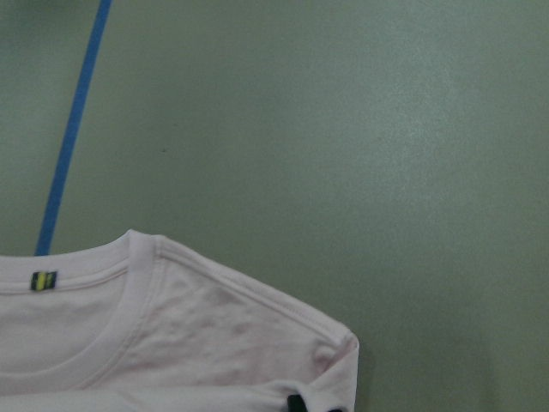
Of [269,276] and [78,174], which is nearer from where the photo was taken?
[269,276]

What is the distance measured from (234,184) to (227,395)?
0.129 meters

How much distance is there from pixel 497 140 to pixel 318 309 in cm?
16.2

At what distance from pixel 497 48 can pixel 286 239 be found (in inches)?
8.01

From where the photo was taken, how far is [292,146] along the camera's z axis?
27.3cm

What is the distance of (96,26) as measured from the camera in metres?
0.317

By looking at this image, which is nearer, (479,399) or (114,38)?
(479,399)

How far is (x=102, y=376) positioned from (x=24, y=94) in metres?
0.218

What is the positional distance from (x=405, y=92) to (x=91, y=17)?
25.4 centimetres

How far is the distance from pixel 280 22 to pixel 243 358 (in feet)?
0.792

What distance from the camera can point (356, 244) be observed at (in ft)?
0.820

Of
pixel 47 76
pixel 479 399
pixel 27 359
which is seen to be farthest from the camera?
pixel 47 76

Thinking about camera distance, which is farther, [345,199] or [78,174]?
[78,174]

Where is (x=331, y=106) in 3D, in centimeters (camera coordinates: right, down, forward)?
(3.9, -6.9, 27.9)

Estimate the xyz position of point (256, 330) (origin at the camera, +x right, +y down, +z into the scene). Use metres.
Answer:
(-0.011, 0.075, 0.237)

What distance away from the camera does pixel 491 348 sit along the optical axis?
22.6 cm

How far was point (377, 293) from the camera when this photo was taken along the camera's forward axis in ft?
0.789

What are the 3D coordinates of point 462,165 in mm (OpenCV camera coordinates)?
(122, -26, 259)

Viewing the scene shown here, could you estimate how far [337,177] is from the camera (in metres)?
0.264

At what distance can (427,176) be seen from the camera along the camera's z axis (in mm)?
259

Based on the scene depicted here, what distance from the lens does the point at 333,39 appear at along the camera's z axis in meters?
0.295

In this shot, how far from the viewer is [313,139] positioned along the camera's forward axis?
273mm

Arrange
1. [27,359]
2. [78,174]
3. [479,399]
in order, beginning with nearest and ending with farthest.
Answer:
[479,399]
[27,359]
[78,174]
